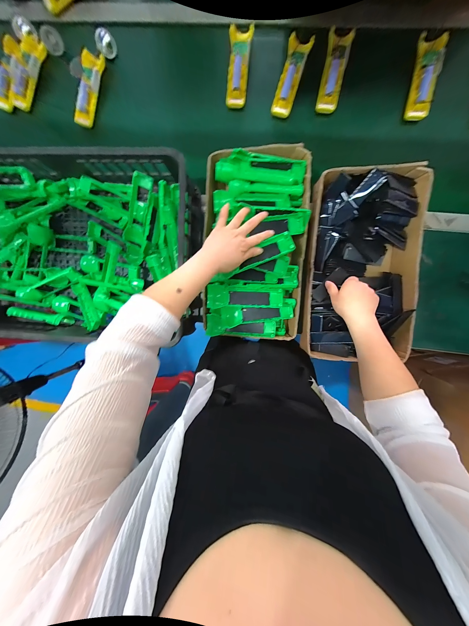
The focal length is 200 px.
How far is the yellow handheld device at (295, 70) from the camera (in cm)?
48.5
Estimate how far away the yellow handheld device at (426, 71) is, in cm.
46.4
